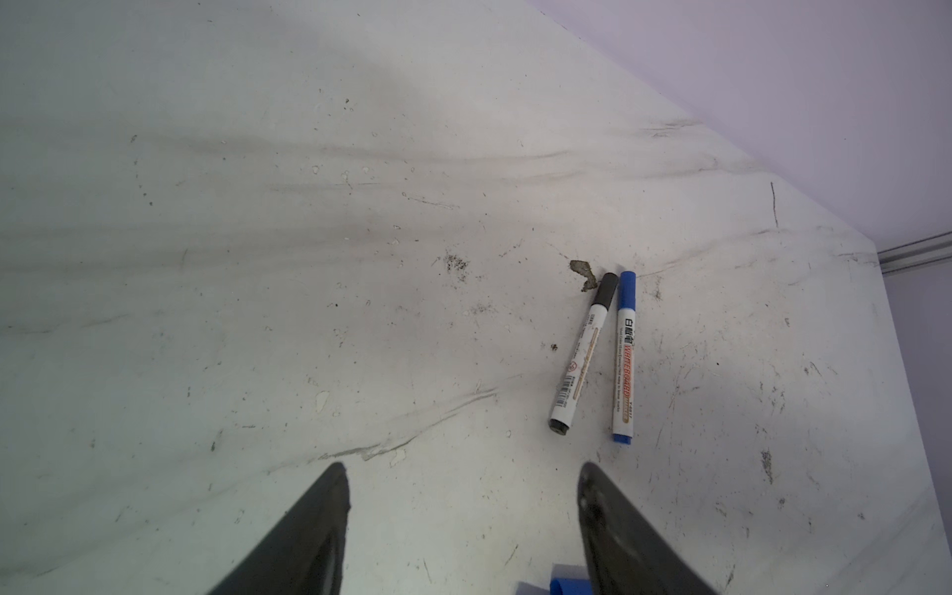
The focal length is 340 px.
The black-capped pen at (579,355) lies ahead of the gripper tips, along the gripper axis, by 0.150m.
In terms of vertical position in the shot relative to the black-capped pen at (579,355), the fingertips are further down.
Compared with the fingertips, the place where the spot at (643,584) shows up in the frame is lower.
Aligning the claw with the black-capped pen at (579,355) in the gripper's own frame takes 0.089m to the right and 0.069m down.
